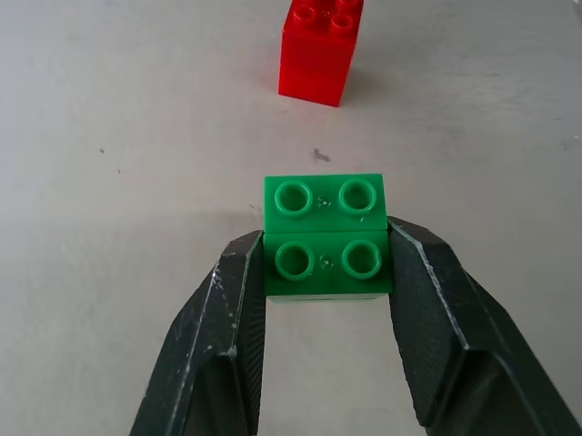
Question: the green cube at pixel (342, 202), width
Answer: Roughly 1.5 centimeters.

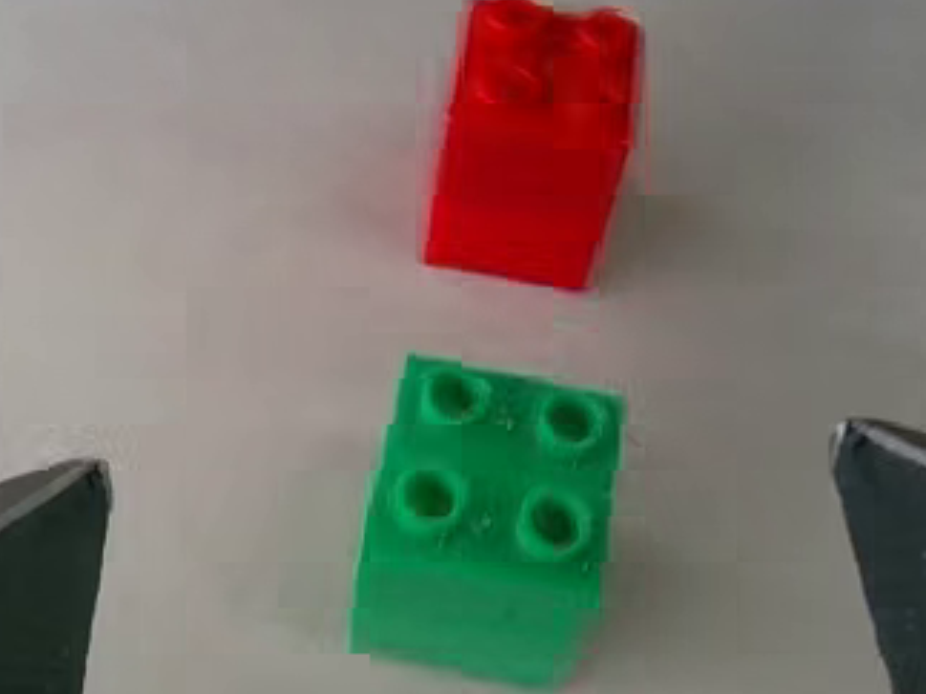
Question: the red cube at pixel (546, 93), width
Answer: Roughly 2.8 centimeters.

